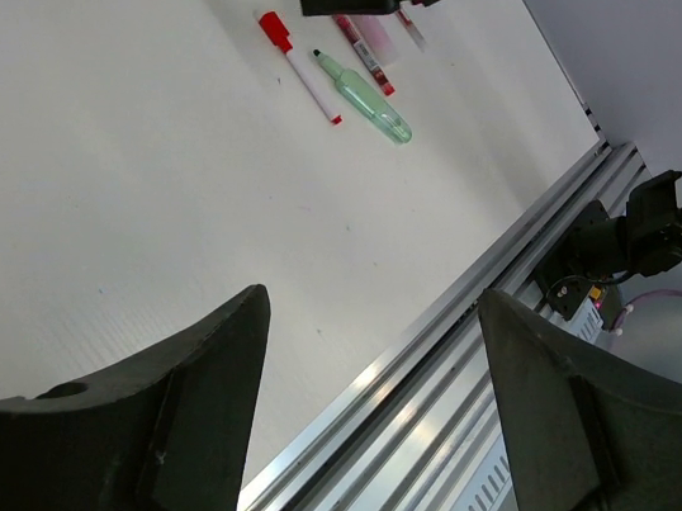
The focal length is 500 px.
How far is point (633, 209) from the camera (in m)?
0.52
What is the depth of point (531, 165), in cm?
60.5
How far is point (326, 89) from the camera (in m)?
0.44
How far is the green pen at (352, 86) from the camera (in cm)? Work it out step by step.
Actual span ≈ 11.9 cm
Edges: (314, 51), (410, 140)
Apparent span = sqrt((410 - 314)^2 + (140 - 51)^2) = 131 px
Distance = focal length * actual span / apparent span = 500 * 11.9 / 131 = 45.4 cm
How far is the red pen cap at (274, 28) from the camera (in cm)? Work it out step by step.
Actual span ≈ 3.4 cm
Edges: (265, 14), (289, 50)
Apparent span = sqrt((289 - 265)^2 + (50 - 14)^2) = 43 px
Distance = focal length * actual span / apparent span = 500 * 3.4 / 43 = 39.5 cm
